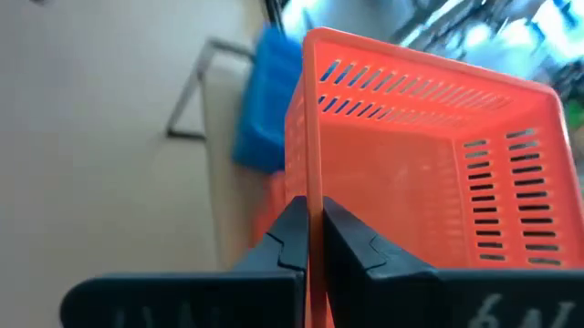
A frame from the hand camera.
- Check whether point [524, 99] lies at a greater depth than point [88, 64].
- no
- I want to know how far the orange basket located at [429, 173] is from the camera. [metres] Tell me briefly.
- I'd estimate 0.205 m.
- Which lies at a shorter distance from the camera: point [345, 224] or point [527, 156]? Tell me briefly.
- Point [345, 224] sits closer.
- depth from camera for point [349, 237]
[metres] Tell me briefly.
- 0.075 m or so.
